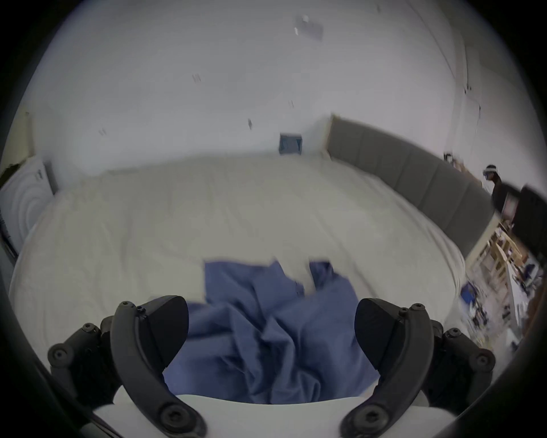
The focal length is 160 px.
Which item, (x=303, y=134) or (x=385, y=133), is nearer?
(x=385, y=133)

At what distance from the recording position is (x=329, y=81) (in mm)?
849

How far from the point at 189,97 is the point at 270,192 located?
75.4cm

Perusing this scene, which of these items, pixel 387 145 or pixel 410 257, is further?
pixel 387 145

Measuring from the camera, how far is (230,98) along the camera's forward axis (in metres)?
0.751

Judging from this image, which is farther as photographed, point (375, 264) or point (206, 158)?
point (206, 158)

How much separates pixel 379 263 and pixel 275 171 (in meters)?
0.567

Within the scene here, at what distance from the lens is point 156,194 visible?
1.510 feet

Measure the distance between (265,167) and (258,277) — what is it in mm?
590

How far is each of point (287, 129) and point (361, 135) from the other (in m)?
0.495

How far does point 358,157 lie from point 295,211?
26.06 inches

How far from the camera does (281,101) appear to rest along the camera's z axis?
867 mm

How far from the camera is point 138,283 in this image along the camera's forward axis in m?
0.225

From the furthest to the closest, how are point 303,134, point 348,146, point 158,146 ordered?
point 303,134 > point 348,146 > point 158,146

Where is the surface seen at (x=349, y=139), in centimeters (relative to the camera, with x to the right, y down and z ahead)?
(48.0, -50.4, 87.2)

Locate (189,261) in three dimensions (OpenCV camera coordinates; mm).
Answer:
(-171, 83, 293)

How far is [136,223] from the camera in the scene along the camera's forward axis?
34.0cm

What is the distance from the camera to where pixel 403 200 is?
598mm

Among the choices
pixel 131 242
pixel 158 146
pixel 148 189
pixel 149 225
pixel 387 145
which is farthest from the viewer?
pixel 158 146

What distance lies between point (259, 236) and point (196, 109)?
852mm

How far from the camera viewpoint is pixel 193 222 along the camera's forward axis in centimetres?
38.0

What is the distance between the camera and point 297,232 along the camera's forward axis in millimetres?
409

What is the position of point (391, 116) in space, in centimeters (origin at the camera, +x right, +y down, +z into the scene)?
(124.0, -109.7, 118.6)
